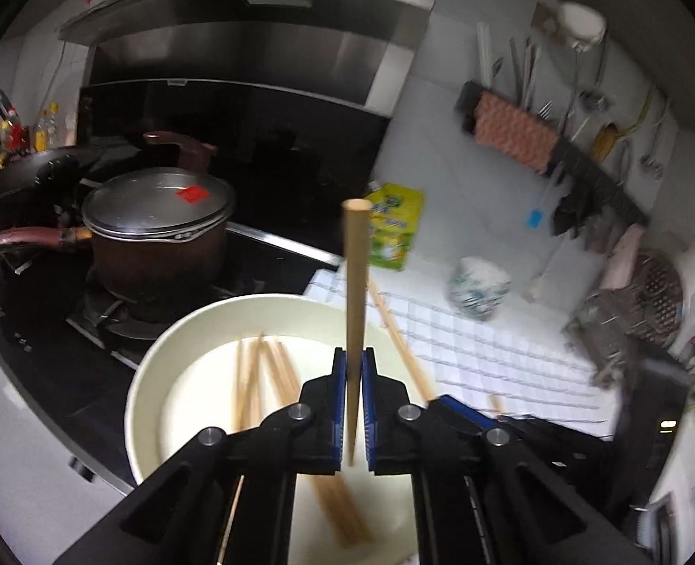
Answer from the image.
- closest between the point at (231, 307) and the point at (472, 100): The point at (231, 307).
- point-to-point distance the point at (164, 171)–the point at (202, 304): 17.1 cm.
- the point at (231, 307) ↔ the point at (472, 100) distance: 49.0 cm.
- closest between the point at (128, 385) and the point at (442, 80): The point at (128, 385).
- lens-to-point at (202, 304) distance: 31.3 cm.
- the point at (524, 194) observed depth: 51.5 cm.
